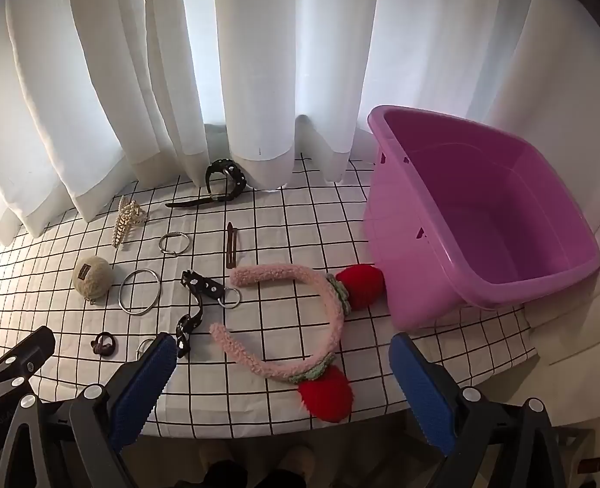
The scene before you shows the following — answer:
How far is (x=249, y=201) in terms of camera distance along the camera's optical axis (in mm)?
423

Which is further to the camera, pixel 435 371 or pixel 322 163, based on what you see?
pixel 322 163

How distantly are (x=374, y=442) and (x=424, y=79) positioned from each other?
114.5 centimetres

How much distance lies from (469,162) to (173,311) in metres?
0.49

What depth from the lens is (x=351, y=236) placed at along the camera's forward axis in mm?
396

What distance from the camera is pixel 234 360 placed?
0.903ft

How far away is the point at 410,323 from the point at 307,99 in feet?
1.21

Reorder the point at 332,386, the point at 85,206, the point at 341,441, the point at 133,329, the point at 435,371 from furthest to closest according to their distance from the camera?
1. the point at 341,441
2. the point at 85,206
3. the point at 133,329
4. the point at 332,386
5. the point at 435,371

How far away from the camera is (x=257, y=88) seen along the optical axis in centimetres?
28.4

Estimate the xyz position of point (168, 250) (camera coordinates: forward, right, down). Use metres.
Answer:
(0.365, -0.195, 0.007)

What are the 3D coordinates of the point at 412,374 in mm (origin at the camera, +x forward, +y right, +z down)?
(84, 43, 47)

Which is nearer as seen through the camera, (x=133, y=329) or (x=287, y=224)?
(x=133, y=329)

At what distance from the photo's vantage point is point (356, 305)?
31.4 cm

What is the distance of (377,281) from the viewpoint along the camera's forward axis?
0.32 metres

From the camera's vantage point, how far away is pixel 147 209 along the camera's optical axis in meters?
0.41

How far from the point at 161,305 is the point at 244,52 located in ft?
1.10

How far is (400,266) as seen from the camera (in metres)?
0.28

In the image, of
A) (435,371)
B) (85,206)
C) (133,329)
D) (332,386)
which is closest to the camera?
(435,371)

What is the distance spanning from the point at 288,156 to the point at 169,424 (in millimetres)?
412

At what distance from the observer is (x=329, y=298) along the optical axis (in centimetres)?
31.2

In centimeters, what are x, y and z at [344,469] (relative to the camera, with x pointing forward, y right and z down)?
(74.0, 18.9, 85.2)

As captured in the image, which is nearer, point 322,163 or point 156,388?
point 156,388

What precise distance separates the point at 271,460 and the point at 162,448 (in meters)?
0.45
